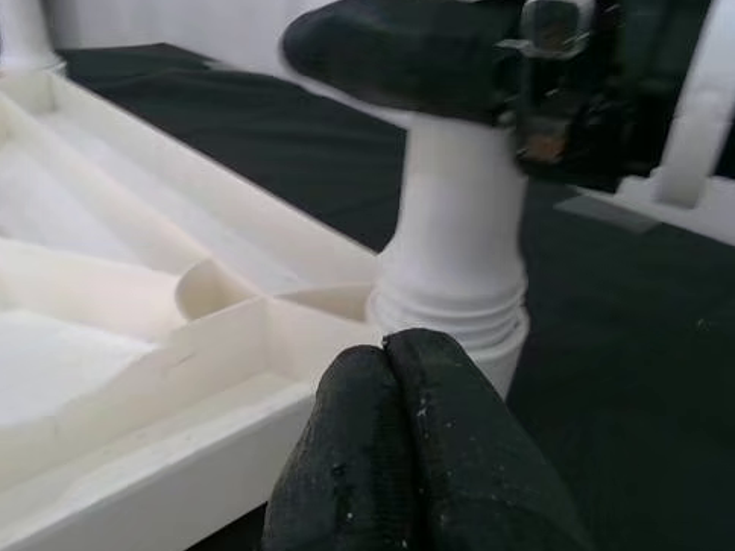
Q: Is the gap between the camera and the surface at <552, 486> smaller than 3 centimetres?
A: No
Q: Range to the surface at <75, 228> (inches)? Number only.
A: 11.1
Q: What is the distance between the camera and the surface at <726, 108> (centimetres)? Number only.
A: 11.3
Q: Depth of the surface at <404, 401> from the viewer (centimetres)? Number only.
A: 7.6
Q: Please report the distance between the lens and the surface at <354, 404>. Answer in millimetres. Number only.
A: 74
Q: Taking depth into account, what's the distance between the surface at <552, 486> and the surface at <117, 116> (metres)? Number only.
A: 0.359
